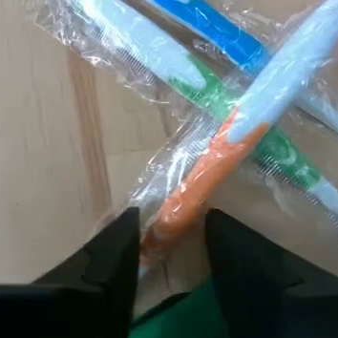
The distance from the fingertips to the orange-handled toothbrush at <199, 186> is 2 cm.
